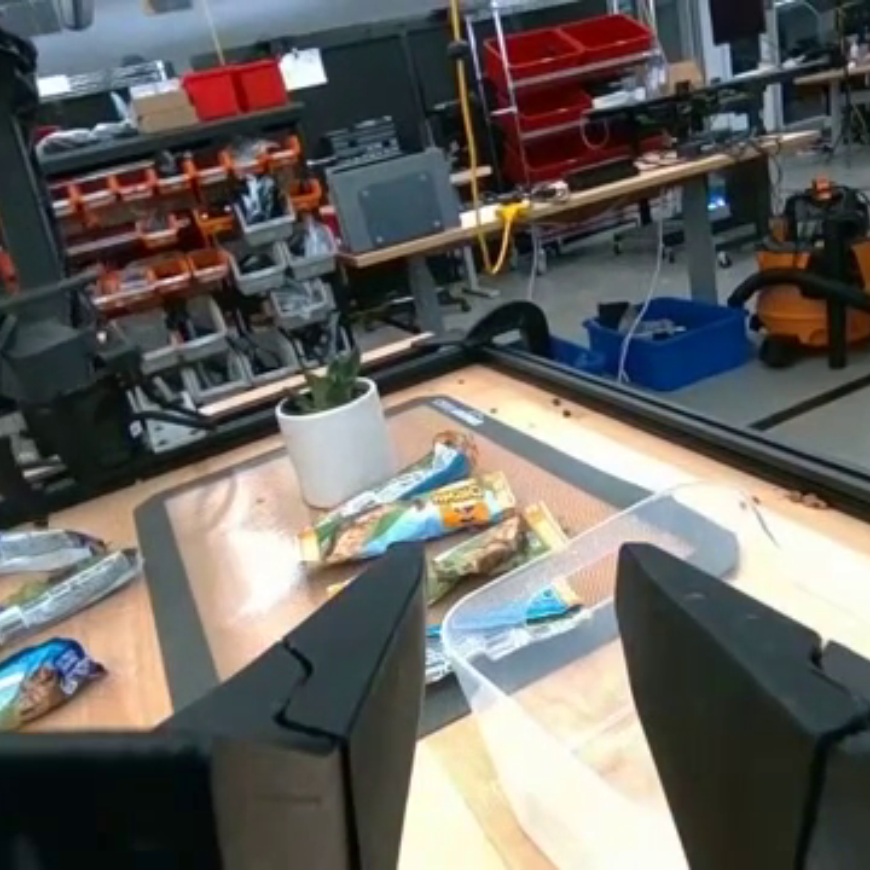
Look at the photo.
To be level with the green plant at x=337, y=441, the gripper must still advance 42 cm.
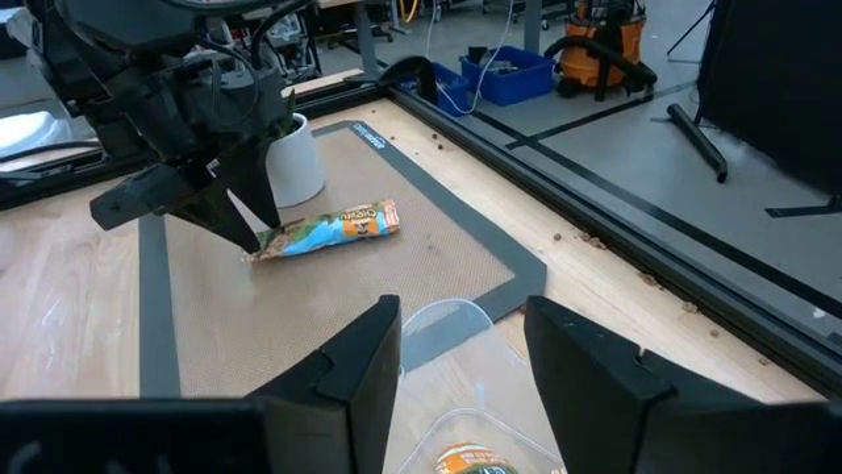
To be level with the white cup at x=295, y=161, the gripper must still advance 33 cm.
